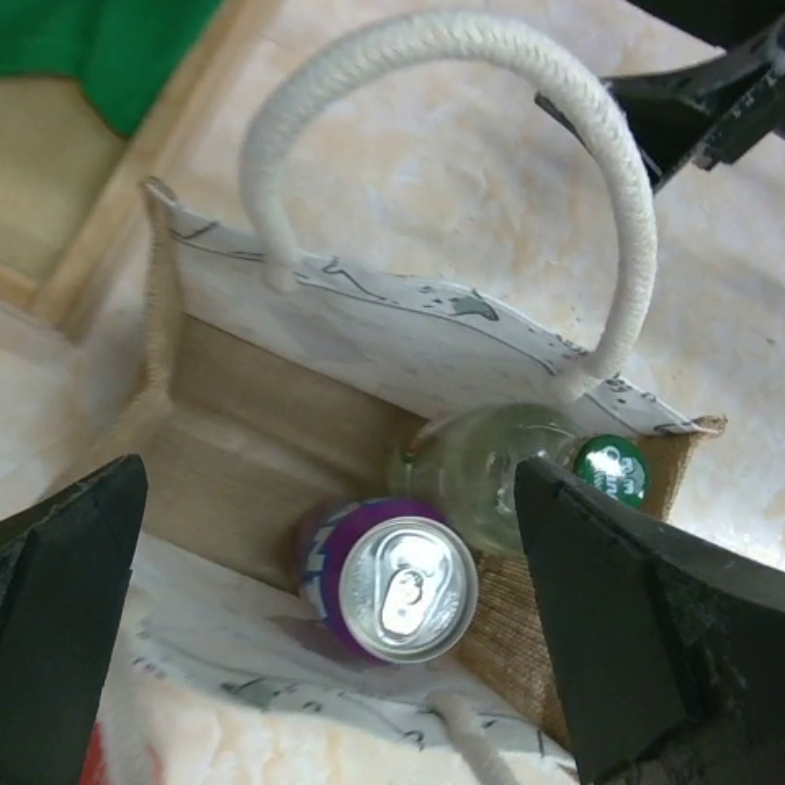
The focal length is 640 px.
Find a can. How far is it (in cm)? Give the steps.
Position in the image: (390, 579)
Edges: (300, 581), (476, 581)
Apparent size = 476 - 300 = 176 px
Actual size ≈ 7.2 cm
Depth = focal length · actual size / apparent size = 640 · 7.2 / 176 = 26.2 cm
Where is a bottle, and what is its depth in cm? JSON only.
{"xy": [458, 465], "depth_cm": 25.9}
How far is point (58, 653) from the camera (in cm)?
10.4
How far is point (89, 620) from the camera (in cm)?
11.7
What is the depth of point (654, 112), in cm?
28.6
